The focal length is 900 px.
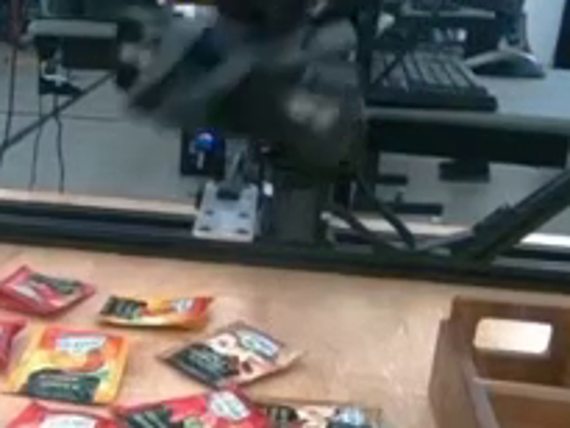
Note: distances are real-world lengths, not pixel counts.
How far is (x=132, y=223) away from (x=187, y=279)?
0.120 metres

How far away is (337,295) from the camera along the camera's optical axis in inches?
27.77

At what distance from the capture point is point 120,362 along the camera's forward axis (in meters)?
0.531

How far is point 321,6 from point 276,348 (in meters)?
0.230

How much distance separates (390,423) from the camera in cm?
51.7

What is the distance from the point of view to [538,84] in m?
1.452

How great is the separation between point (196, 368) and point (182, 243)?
22.2 cm

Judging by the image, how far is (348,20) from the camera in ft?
2.181

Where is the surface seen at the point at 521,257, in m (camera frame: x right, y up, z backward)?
(0.183, -0.037, -0.784)

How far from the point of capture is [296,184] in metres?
0.768

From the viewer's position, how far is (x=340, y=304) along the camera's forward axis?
2.272 feet

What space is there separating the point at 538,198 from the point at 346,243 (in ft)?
0.492

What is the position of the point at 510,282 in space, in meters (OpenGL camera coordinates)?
(0.171, -0.056, -0.763)

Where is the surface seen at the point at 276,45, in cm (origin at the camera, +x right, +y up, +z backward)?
(-0.8, 10.4, -58.7)

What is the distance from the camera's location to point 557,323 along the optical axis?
54.5 centimetres

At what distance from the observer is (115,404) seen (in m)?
0.495

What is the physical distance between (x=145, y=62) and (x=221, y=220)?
225 mm
